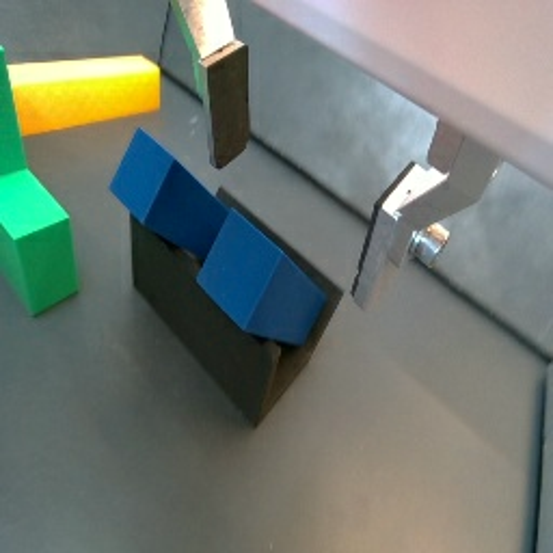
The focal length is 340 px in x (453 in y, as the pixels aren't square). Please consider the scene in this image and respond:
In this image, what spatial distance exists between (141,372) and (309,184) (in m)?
0.265

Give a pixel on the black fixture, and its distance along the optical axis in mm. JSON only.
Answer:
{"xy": [206, 327], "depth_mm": 197}

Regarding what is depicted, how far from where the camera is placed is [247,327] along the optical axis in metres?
0.144

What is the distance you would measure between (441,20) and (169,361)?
19.3 cm

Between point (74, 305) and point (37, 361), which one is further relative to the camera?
point (74, 305)

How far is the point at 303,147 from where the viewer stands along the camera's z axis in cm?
40.8

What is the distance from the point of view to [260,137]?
16.98 inches

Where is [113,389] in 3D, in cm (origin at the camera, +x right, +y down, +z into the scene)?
(-8.9, 4.7, 19.2)

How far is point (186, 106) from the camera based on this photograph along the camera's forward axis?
454mm

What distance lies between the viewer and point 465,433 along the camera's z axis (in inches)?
9.13

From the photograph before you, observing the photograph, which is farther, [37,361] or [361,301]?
[37,361]

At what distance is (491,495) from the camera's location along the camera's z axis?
0.679ft

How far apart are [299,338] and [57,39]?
40.9cm

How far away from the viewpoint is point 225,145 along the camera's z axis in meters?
0.163

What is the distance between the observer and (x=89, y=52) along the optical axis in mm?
426

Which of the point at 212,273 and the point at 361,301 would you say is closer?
the point at 361,301

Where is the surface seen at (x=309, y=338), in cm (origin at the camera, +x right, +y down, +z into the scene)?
(2.8, 3.1, 23.4)

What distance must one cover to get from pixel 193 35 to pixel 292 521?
17.6 cm
